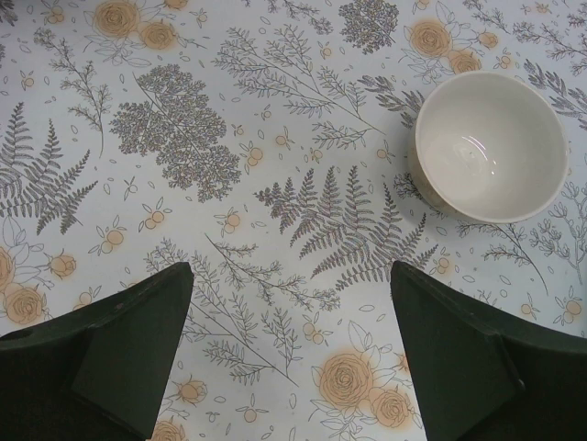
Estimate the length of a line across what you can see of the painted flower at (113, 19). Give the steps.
True span ≈ 3.7 cm
Opposite edges: (94, 19), (138, 19)
Apparent span = 138 - 94 = 44 px
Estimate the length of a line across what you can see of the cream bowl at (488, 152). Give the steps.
True span ≈ 11.5 cm
Opposite edges: (412, 130), (566, 164)
Apparent span = √((566 - 412)² + (164 - 130)²) = 158 px
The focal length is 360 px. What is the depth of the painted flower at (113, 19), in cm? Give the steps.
Depth = focal length · true span / apparent span = 360 · 3.7 / 44 = 30.3 cm
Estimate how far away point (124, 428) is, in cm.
9.1
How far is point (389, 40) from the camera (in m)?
0.33
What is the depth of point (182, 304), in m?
0.14
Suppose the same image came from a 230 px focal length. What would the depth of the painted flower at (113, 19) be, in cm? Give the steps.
Depth = focal length · true span / apparent span = 230 · 3.7 / 44 = 19.3 cm
